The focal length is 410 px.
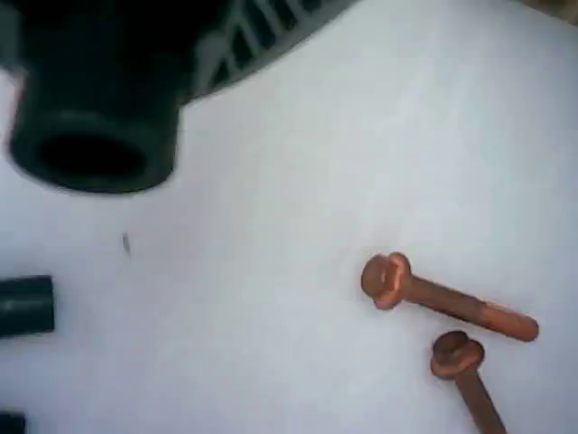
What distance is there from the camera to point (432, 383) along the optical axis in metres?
0.259

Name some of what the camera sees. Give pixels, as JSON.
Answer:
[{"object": "black sleeve", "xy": [89, 136]}]
